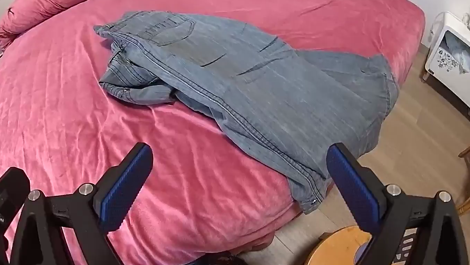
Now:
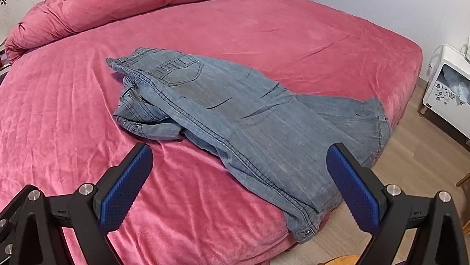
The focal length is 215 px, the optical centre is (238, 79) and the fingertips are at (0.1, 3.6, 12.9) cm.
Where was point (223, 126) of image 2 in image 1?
[217, 83]
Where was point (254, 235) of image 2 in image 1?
[255, 207]
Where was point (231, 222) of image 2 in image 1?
[229, 193]
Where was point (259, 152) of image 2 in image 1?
[258, 110]
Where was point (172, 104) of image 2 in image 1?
[161, 63]
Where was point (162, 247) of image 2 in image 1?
[155, 224]
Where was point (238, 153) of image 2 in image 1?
[234, 113]
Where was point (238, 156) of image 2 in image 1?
[234, 116]
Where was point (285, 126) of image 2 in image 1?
[286, 82]
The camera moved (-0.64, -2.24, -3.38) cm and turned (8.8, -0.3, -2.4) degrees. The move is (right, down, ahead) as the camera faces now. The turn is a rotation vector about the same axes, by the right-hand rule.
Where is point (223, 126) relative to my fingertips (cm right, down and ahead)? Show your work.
Match in image 1: (217, 83)
Lens distortion: small
Corrected for the turn = (217, 83) rotated by (-8.8, 0.3, 2.4) degrees = (217, 115)
Disparity in y = 115 - 126 = -11 px
Pixels from centre = 115 - 79 = 36 px
Depth = (focal length * move down - pixels from centre * move ahead) / disparity = (215 * (-2.24) - 36 * (-3.38)) / (-11) = (-481.6 - (-121.68)) / (-11) = -359.92 / (-11) = 32.7 cm
Right of the camera = (x - centre x) * depth / focal length = (223 - 238) * 32.7 / 215 = -2.3 cm
Down from the camera = (y - centre y) * depth / focal length = (126 - 79) * 32.7 / 215 = 7.1 cm
Offset = (right, down, depth) - fingertips = (-2.3, 7.1, 32.7) - (0.1, 3.6, 12.9) = (-2.4, 3.5, 19.8) cm
Between the fingers? no
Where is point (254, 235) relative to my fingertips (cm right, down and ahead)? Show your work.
Match in image 1: (255, 207)
Lens distortion: too large to triangulate
Depth by eye ≈ 24.5 cm
Right of the camera ≈ 2.2 cm
Down from the camera ≈ 22.1 cm
Offset = (right, down, depth) - fingertips = (2.2, 22.1, 24.5) - (0.1, 3.6, 12.9) = (2.1, 18.5, 11.6) cm
Between the fingers? no
